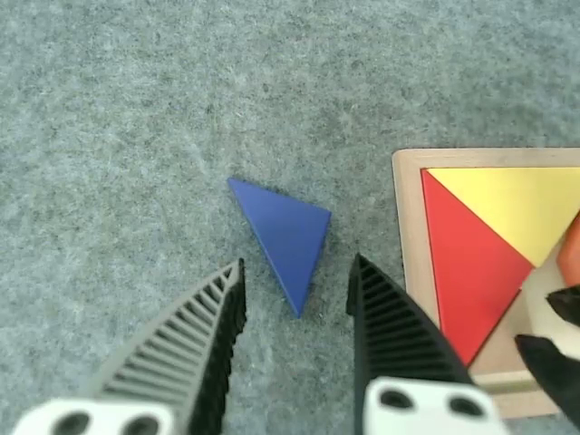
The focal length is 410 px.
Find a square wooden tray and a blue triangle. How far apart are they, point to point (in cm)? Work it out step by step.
Square wooden tray: pixel (407, 227), depth: about 18.8 cm
Blue triangle: pixel (283, 237), depth: about 17.4 cm
Gap in the image plane: about 5.7 cm
Depth gap = 18.8 - 17.4 = 1.4 cm
Straight-line distance = sqrt(gap in the image plane^2 + depth gap^2) = sqrt(5.7^2 + 1.4^2) = 5.9 cm
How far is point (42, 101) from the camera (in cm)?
18.4
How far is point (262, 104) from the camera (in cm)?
19.8
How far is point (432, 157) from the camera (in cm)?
19.6
